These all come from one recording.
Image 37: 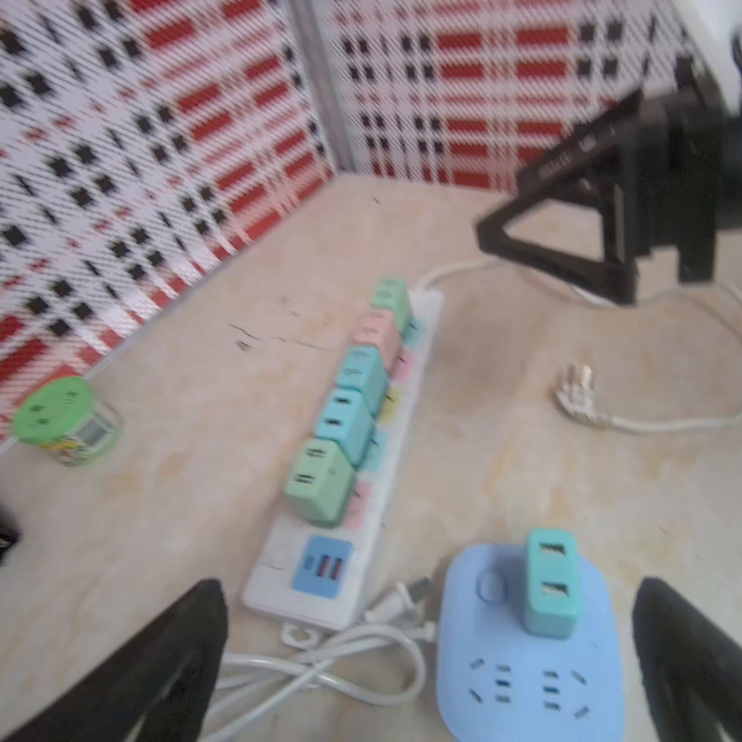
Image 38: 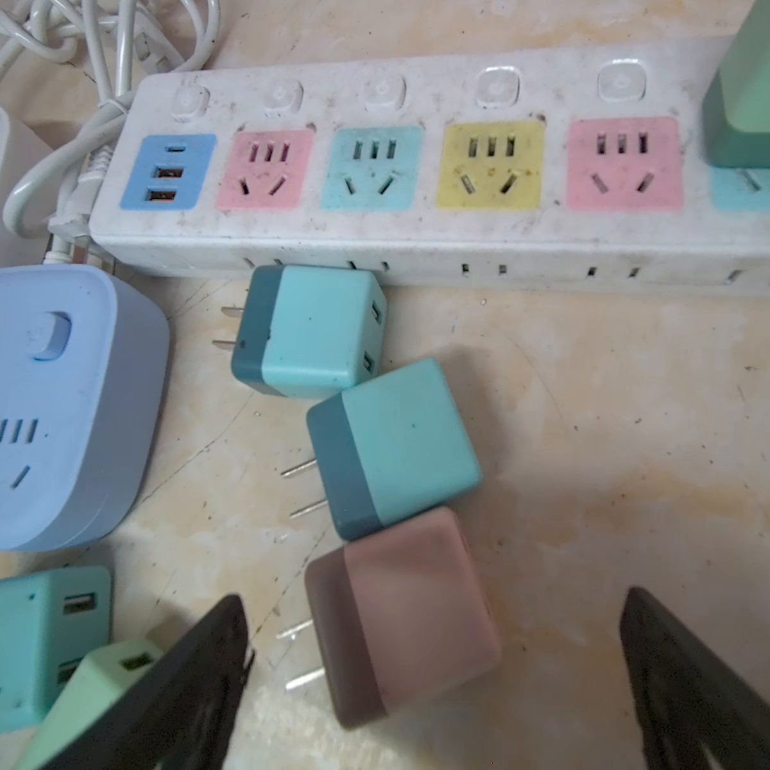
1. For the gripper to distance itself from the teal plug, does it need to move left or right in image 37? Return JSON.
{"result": "left"}
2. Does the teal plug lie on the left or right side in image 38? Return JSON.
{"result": "left"}
